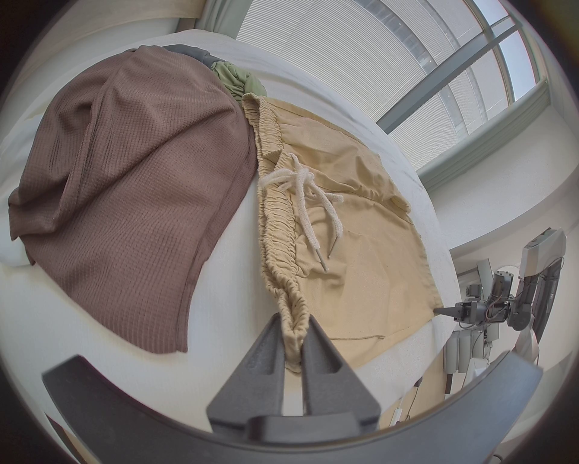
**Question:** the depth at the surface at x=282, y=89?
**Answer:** 32.4 centimetres.

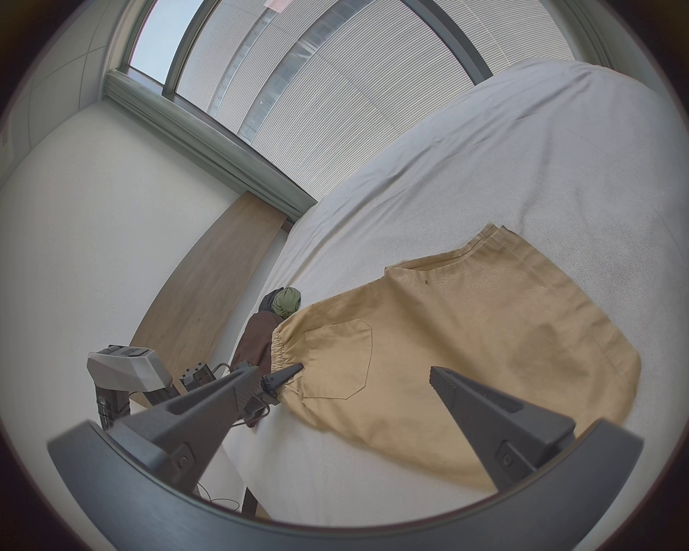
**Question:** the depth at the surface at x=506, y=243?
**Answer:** 17.9 centimetres.

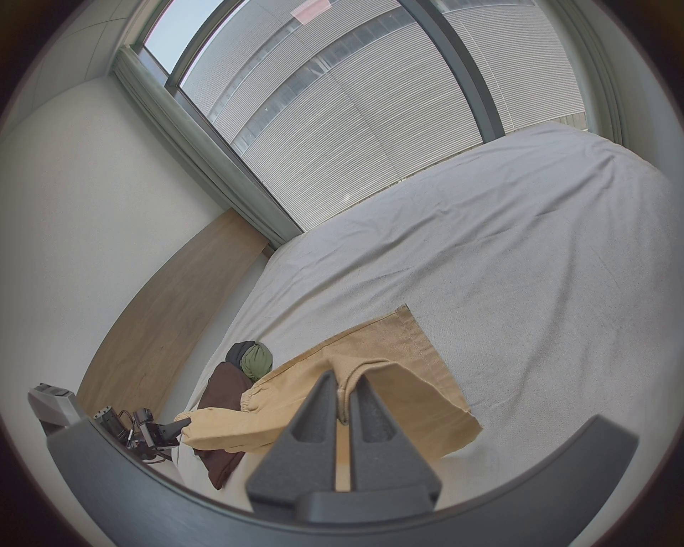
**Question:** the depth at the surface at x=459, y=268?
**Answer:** 33.1 centimetres.

